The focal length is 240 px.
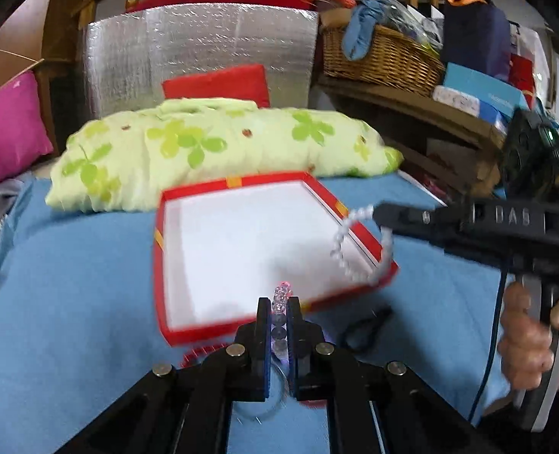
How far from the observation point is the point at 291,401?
0.157 m

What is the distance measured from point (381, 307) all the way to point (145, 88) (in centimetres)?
104.9

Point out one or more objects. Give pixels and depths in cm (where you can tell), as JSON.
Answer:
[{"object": "clear pink bead bracelet", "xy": [281, 298]}, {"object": "green flowered pillow", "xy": [213, 149], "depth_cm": 38.9}, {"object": "red cushion", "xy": [217, 84], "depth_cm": 76.3}, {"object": "wicker basket", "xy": [382, 58], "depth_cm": 54.8}, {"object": "silver foil panel", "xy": [198, 54], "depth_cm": 70.8}, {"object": "blue cloth", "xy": [64, 287]}]

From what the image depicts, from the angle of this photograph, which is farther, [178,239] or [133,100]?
[133,100]

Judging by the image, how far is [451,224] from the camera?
0.109 m

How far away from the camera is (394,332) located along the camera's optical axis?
0.214m

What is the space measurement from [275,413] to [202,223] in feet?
0.876

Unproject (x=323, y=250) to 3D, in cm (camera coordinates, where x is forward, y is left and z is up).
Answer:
(30.6, -5.8, -3.1)

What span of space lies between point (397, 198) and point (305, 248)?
0.299m

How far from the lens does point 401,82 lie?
1.923ft

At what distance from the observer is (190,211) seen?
1.170ft

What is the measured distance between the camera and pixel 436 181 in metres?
0.774

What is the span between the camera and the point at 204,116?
417mm

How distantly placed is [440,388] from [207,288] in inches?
11.11

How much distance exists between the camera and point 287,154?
42.8 cm

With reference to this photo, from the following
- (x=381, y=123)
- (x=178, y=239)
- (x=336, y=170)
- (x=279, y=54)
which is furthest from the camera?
(x=381, y=123)

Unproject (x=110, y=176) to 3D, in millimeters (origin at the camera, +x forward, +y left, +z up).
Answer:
(315, 284, 90)

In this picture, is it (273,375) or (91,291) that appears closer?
(273,375)
